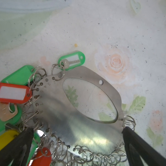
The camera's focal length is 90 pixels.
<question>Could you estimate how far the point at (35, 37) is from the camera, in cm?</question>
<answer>The point at (35, 37) sits about 13.7 cm away.</answer>
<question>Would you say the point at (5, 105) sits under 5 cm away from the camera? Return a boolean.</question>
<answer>False</answer>
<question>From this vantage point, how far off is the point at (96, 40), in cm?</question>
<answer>That's 17.7 cm.</answer>
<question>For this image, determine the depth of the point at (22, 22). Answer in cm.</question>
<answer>Looks like 13.2 cm.</answer>
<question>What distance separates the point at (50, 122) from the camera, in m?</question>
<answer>0.133 m or so.</answer>
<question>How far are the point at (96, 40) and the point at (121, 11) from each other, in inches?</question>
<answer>It comes to 4.1 in.</answer>
